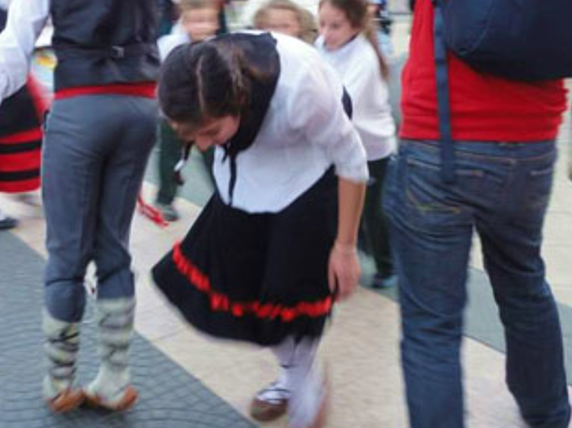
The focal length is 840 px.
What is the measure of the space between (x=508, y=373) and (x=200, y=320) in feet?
3.10

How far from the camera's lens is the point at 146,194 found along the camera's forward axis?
5162 millimetres

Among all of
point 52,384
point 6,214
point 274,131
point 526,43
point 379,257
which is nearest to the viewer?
point 526,43

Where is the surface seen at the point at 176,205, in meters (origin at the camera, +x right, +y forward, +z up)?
(-0.65, 4.99, 0.05)

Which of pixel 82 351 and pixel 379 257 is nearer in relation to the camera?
pixel 82 351

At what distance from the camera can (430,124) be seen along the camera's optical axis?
208cm

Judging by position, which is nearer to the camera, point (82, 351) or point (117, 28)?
point (117, 28)

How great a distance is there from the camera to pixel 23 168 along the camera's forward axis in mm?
4668

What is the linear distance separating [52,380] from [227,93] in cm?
131

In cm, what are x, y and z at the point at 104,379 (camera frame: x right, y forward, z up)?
(-62, 287, -56)

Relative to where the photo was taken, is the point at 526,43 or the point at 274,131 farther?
the point at 274,131

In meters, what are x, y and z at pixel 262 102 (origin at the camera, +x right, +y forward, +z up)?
(-0.06, 2.23, 0.30)

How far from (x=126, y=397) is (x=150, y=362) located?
342mm

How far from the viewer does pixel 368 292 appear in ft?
12.8

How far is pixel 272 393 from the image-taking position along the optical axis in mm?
2898

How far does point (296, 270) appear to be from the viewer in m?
2.48

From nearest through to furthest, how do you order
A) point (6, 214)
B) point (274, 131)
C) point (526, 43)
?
point (526, 43)
point (274, 131)
point (6, 214)

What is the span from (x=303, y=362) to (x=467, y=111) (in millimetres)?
1059

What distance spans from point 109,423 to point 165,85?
4.29 ft

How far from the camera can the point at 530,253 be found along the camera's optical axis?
7.65ft

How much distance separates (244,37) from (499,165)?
72 centimetres

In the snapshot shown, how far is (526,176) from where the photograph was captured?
6.92ft

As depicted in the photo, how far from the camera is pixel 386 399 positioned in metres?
3.03
